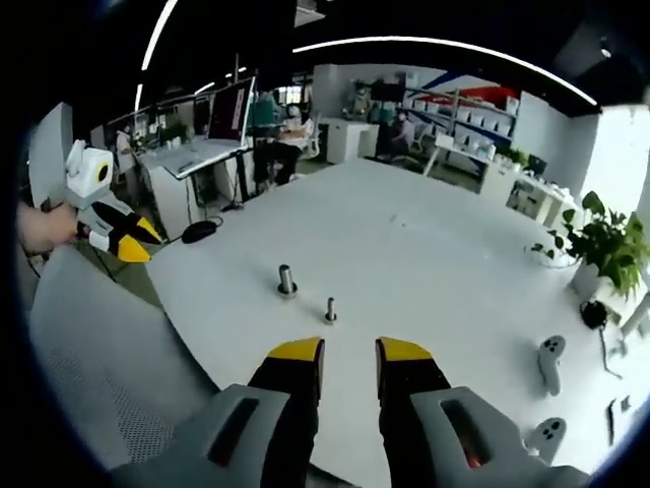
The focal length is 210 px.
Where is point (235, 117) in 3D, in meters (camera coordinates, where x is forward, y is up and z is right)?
(0.586, 0.442, -0.373)

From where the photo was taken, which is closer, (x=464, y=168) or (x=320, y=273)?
(x=320, y=273)

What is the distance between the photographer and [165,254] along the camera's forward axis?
428 mm

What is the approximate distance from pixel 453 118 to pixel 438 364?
5.421 metres

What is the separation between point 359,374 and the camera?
0.857 feet

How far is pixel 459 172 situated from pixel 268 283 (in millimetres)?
5143

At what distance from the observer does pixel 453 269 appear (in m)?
0.452

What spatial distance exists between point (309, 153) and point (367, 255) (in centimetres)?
259.0

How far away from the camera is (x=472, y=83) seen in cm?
337.8

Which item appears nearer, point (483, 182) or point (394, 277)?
point (394, 277)

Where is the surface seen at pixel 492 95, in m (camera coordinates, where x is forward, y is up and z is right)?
(3.221, 3.550, 3.559)

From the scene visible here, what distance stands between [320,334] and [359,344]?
0.061 metres

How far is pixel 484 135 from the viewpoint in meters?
3.705

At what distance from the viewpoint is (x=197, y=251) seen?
44.9 cm

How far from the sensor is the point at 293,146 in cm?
242.7

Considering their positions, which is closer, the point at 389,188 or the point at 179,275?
the point at 179,275

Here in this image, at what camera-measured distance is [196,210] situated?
1.754 metres
